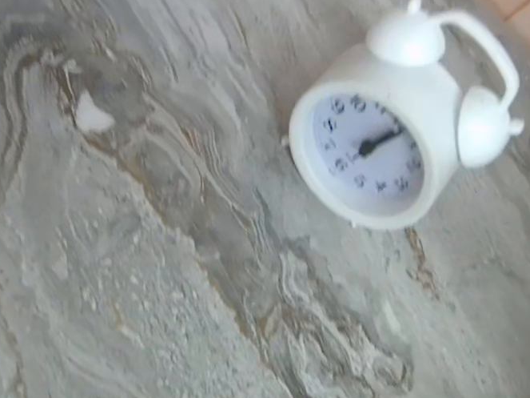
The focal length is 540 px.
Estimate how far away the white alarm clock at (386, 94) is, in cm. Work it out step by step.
Actual size ~ 7.5 cm
Endpoints: (348, 50), (454, 172)
Size in the image = sqrt((454 - 348)**2 + (172 - 50)**2) = 162 px
Distance = focal length * actual size / size in the image = 540 * 7.5 / 162 = 25.0 cm
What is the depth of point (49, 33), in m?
0.28
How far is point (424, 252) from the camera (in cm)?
33.8
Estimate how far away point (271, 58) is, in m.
0.34
